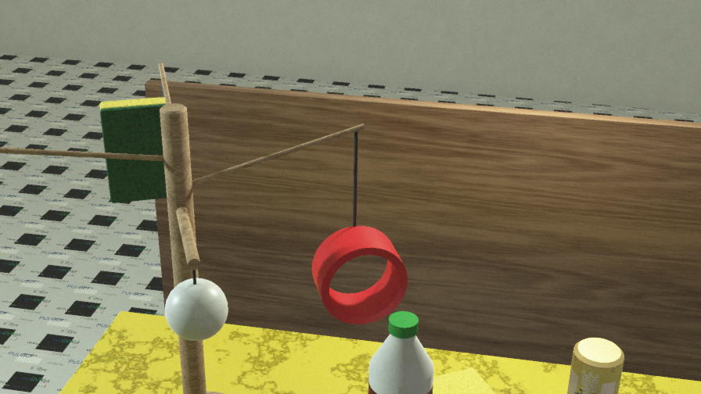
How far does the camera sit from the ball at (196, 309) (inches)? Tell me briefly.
32.3 inches, roughly.
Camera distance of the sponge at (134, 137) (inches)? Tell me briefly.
Around 40.2 inches.
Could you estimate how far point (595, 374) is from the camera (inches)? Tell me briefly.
It's 38.6 inches away.
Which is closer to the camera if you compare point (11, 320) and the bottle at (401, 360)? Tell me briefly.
The bottle at (401, 360) is nearer the lens.
